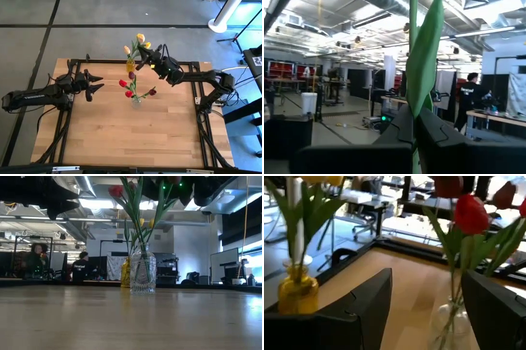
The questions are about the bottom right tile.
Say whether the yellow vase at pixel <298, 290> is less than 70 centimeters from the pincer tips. Yes.
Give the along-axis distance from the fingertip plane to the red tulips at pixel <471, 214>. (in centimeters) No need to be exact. Around 8 centimeters forward.
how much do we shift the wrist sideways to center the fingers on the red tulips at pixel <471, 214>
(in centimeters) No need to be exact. 5 centimeters to the right or so.
